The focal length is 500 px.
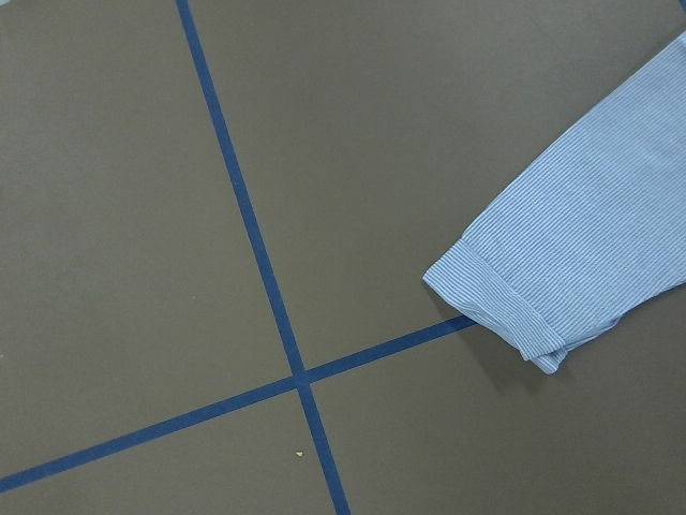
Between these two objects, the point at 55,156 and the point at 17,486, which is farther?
the point at 55,156

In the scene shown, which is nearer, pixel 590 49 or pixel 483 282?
pixel 483 282

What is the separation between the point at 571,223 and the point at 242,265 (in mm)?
258

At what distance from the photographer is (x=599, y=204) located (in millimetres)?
387

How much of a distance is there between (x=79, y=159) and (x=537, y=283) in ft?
1.257

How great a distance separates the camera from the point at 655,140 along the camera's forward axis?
393 millimetres

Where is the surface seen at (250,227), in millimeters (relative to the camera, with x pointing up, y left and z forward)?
(26, 75, 400)

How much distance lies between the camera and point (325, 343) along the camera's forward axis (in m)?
0.382

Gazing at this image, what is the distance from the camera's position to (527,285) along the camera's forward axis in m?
0.376

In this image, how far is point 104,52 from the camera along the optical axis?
43.3cm

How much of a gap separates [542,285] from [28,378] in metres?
0.403

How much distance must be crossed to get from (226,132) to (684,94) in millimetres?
372

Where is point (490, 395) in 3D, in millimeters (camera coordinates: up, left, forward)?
(-100, -109, 370)

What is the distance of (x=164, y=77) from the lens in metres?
0.426

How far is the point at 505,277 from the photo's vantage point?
1.236 feet

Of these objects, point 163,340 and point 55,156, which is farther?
point 55,156

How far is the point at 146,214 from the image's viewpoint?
0.406 meters

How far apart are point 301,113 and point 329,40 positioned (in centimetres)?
6.9

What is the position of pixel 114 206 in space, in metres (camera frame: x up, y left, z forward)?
(0.044, 0.188, 0.408)

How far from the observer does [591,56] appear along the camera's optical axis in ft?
1.345

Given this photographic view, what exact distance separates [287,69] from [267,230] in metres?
0.140
